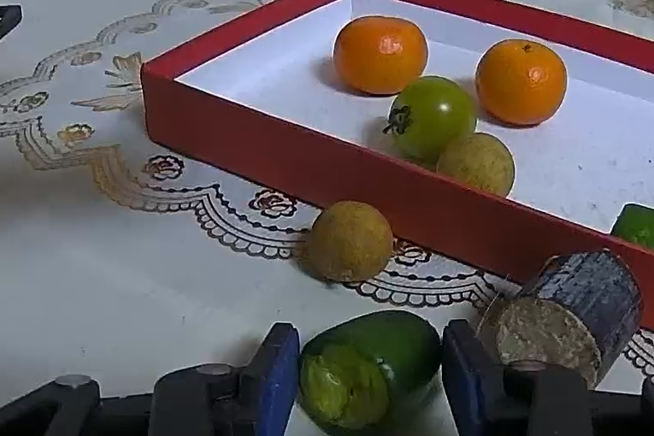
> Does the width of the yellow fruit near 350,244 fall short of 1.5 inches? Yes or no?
yes
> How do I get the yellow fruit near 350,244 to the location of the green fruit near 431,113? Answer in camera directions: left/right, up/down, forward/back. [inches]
1.1 inches right, then 1.8 inches up, then 2.0 inches forward
